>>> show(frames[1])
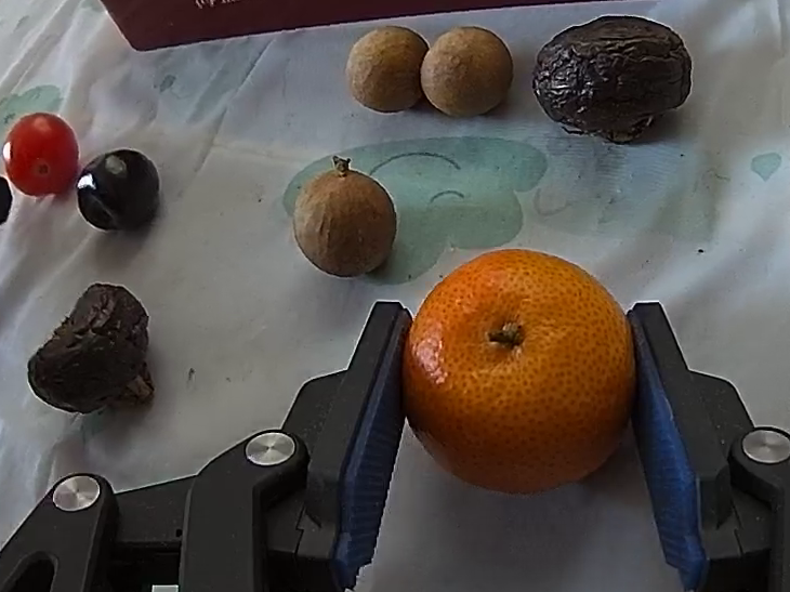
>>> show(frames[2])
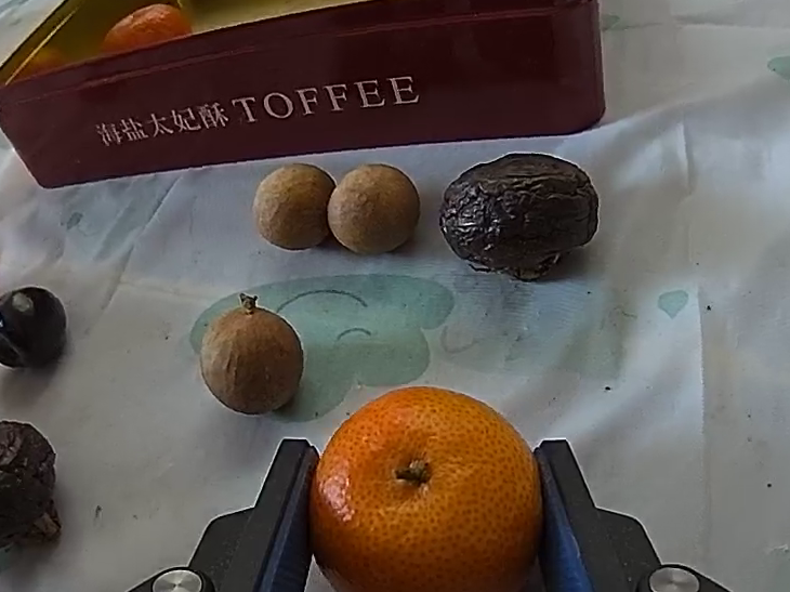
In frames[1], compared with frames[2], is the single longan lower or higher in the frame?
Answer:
higher
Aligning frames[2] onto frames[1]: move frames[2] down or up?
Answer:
up
